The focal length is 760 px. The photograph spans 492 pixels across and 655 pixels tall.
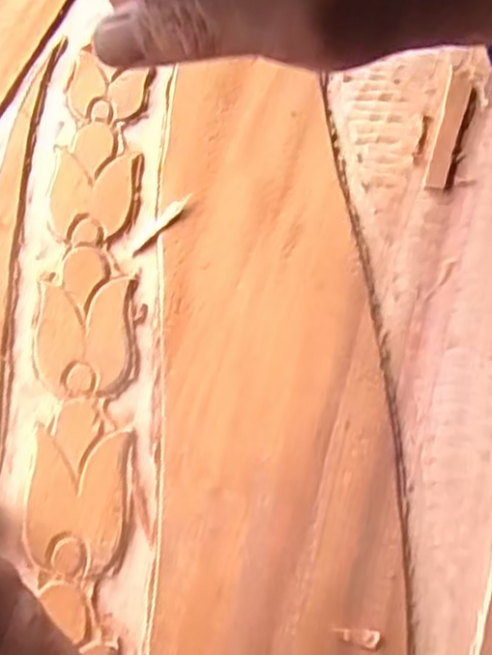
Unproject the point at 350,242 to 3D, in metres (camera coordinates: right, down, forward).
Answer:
(0.064, -0.054, 0.468)

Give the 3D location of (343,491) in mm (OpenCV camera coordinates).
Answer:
(51, 84, 420)

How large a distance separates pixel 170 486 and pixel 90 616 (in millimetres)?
72

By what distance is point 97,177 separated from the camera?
1.546 ft

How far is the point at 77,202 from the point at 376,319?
197mm

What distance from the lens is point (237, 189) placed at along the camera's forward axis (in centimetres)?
47.3

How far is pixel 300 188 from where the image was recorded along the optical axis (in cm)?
47.3

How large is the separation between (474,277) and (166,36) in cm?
29.7

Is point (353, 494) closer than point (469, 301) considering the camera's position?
Yes

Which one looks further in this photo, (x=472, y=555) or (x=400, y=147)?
(x=400, y=147)

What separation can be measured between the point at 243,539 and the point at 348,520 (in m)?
0.056

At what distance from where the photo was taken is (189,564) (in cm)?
40.0

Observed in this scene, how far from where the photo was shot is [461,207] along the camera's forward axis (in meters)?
0.483

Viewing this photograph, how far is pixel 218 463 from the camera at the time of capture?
41.6 cm

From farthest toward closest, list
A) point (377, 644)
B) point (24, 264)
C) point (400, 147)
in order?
point (400, 147), point (24, 264), point (377, 644)

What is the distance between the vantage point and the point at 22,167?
0.470 metres

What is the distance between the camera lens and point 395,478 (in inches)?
16.76

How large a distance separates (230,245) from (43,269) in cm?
11.5

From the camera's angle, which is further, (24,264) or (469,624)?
(24,264)

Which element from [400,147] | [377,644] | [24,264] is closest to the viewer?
[377,644]

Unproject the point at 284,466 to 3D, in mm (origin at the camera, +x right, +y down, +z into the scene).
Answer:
(20, 72, 421)

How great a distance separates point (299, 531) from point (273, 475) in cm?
3.0

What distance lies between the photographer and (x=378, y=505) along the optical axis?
16.54 inches
